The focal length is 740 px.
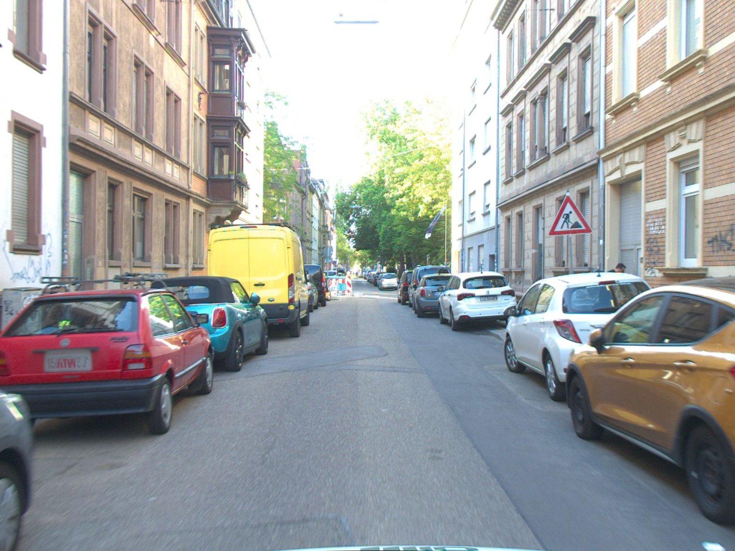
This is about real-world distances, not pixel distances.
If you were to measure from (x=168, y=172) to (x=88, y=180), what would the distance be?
6.64 m

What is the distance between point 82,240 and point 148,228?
16.3 feet

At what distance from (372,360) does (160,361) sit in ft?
20.1

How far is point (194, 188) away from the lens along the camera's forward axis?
88.5 ft

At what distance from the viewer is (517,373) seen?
1161cm

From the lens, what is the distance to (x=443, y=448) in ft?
21.5

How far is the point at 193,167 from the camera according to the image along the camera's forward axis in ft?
88.6

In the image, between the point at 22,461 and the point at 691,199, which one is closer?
the point at 22,461

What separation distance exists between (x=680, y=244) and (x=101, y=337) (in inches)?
442

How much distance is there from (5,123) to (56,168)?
208 cm

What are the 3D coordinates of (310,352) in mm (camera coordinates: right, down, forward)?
(-1070, 1379, 13984)

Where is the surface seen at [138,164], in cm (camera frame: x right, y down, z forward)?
(-625, -289, 2028)

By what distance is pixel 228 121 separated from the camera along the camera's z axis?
1176 inches

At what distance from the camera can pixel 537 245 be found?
82.1ft

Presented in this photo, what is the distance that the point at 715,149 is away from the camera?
12.4m

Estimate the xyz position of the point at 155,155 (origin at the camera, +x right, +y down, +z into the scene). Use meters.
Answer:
(-6.31, -3.39, 22.12)

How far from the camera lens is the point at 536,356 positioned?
414 inches

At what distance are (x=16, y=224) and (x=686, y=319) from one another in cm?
1203

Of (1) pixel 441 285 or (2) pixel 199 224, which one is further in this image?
(2) pixel 199 224

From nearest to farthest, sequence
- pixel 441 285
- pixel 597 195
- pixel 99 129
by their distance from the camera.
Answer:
pixel 99 129
pixel 597 195
pixel 441 285

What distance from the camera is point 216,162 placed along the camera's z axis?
31813 mm

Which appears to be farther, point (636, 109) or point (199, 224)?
point (199, 224)

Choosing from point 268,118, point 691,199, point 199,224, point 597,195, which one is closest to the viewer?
point 691,199
